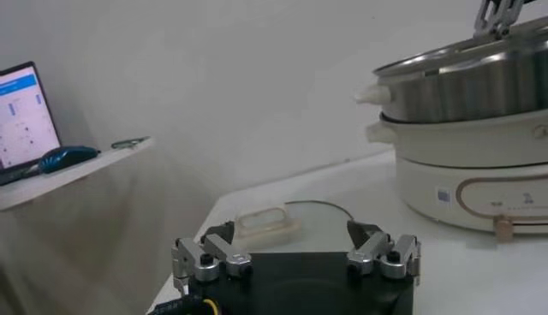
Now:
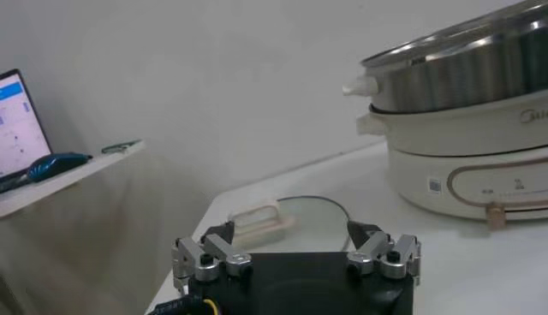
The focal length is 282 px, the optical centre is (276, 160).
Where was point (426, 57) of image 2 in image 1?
[440, 70]
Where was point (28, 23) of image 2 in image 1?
[46, 18]
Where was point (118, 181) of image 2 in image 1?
[124, 177]
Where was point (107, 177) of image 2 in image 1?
[113, 173]
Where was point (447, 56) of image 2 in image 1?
[461, 69]
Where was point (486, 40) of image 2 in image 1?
[500, 56]
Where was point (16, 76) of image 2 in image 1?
[31, 68]
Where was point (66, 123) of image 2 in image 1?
[76, 117]
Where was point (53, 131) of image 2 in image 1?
[63, 124]
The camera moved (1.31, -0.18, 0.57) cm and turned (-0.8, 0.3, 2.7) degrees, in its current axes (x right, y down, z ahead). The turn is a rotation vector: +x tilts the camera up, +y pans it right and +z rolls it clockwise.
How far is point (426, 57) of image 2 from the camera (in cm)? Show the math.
Same point in image 1: (440, 70)
Lens distortion: small
Corrected for the turn = (440, 70) rotated by (0.8, -0.3, -2.7) degrees = (434, 58)
Parallax in x = 434 - 426 = 8 px, too small to triangulate
Estimated depth ~ 29.9 cm
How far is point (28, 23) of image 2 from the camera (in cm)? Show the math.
Same point in image 1: (46, 18)
Lens distortion: small
Corrected for the turn = (46, 18) rotated by (0.8, -0.3, -2.7) degrees = (35, 24)
Parallax in x = 35 - 28 = 7 px, too small to triangulate
Estimated depth ~ 70.6 cm
